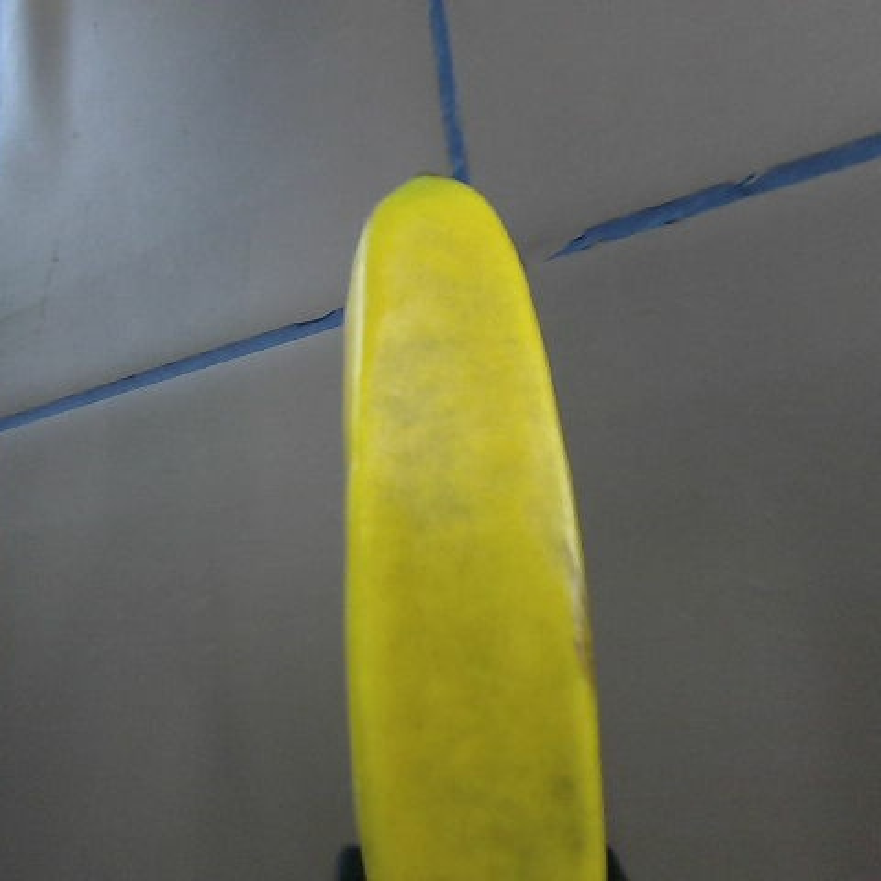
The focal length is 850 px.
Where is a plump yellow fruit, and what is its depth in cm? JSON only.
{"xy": [472, 692], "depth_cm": 10.9}
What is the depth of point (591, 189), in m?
0.39
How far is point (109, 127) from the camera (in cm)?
57.6
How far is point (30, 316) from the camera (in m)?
0.59
